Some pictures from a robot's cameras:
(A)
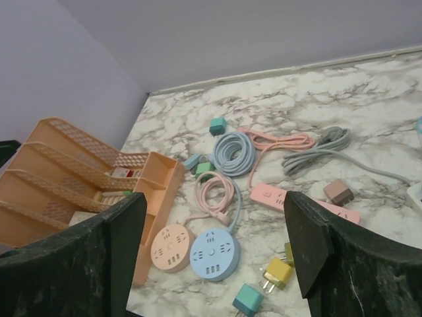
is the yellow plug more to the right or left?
right
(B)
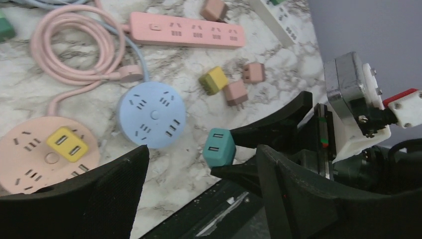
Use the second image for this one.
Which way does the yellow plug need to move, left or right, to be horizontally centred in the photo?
right
